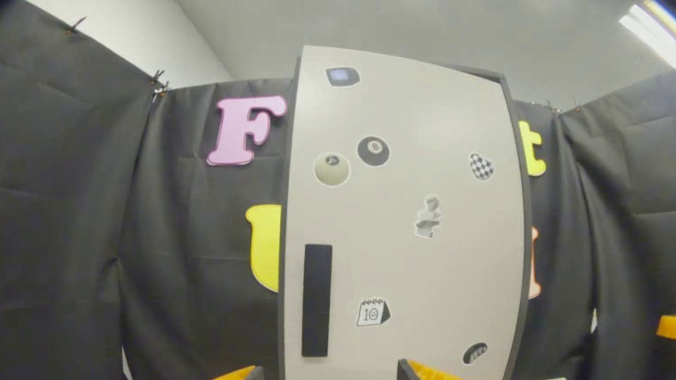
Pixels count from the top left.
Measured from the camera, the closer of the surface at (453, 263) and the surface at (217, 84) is the surface at (453, 263).
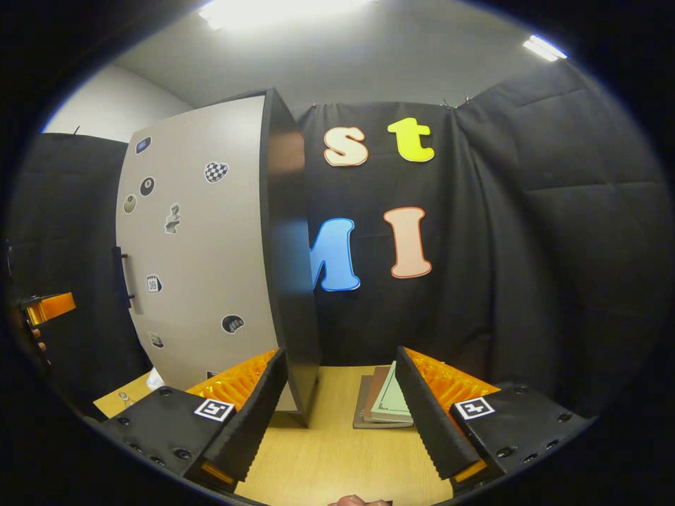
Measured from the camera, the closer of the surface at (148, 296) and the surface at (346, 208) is the surface at (148, 296).
